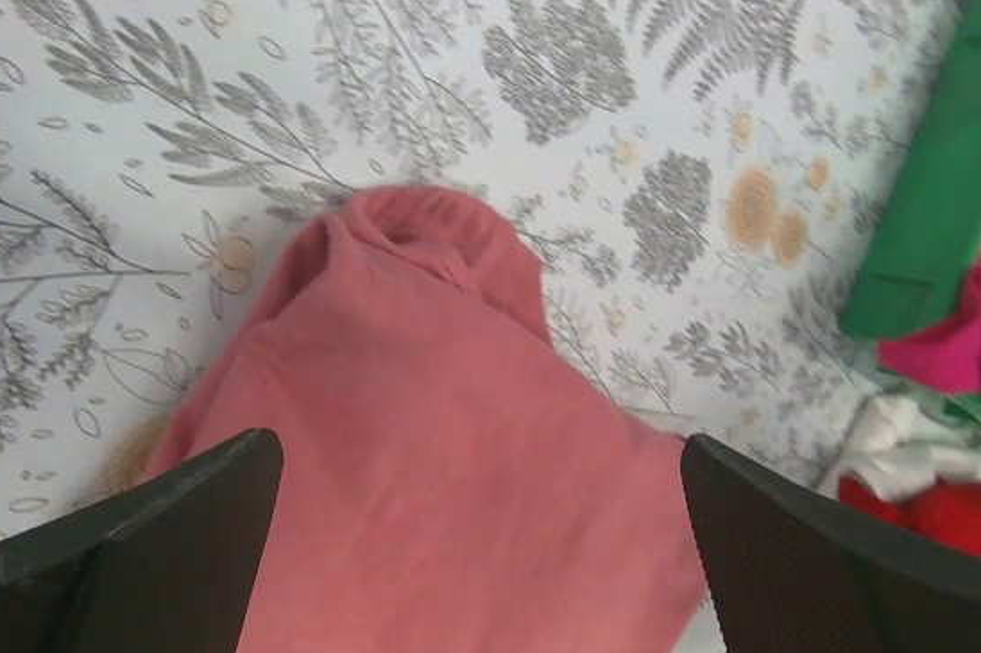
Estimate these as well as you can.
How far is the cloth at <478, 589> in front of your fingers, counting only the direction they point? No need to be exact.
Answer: About 2 cm
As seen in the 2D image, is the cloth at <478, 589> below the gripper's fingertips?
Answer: Yes
